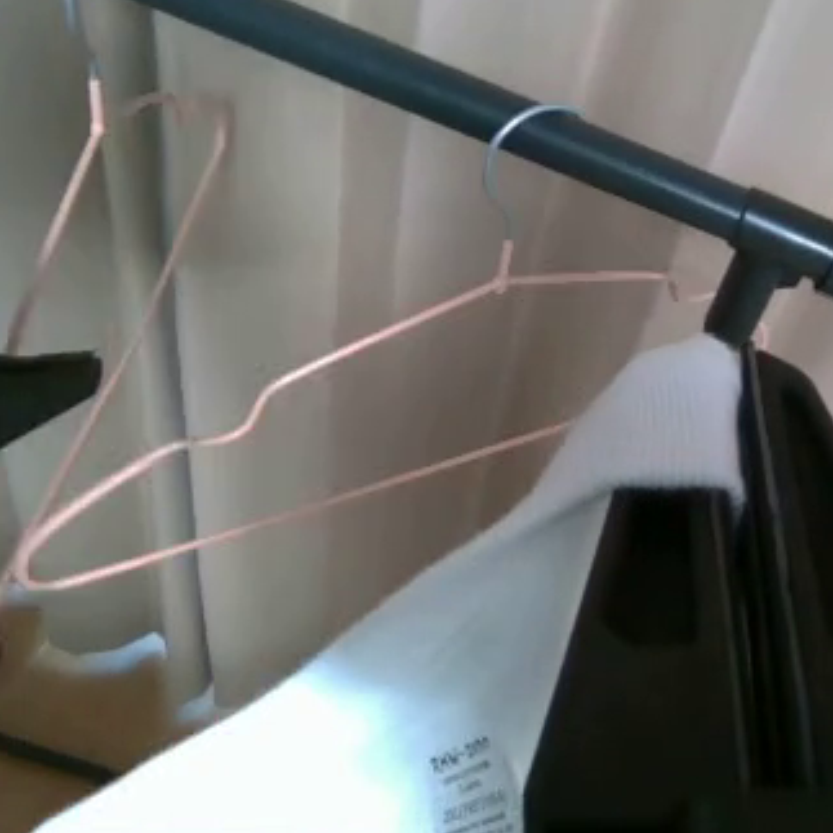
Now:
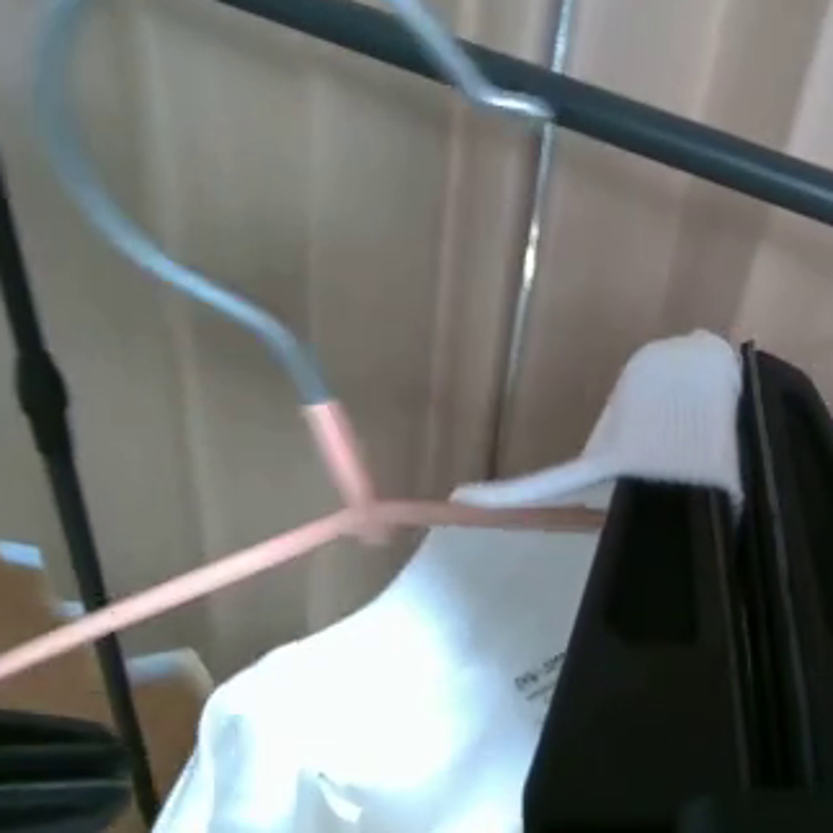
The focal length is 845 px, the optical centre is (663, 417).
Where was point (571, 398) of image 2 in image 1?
[256, 283]
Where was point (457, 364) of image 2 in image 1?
[122, 247]
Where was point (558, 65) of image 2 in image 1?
out of view
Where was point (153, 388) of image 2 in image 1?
out of view
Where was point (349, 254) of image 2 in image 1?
out of view
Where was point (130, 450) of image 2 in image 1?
out of view
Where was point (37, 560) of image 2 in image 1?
out of view
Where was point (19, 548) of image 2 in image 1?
out of view
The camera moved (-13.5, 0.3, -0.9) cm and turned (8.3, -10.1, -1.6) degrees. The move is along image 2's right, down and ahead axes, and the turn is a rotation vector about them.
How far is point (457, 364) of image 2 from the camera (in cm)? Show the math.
Same point in image 1: (122, 247)
Lens distortion: too large to triangulate
Depth by eye ≈ 83.7 cm
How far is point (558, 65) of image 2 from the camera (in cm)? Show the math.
Same point in image 1: out of view, so can't triangulate
Depth by eye ≈ 65.6 cm
